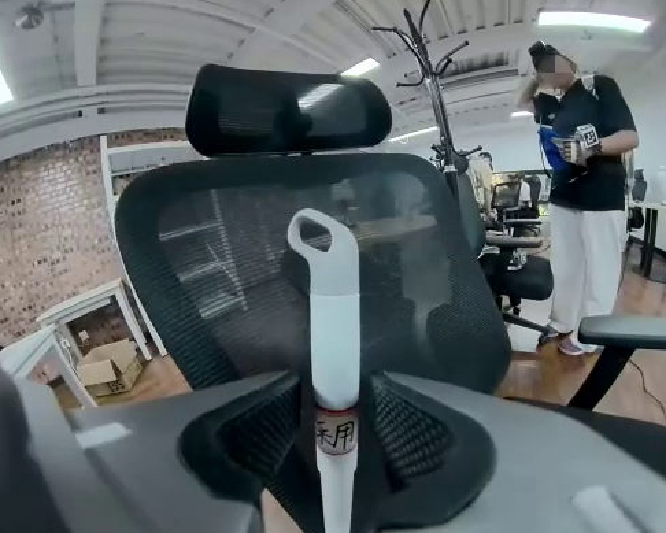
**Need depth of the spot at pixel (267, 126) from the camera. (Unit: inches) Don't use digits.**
ten inches

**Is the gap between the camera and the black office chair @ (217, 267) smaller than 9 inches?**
yep

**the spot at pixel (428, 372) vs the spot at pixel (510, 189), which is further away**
the spot at pixel (510, 189)

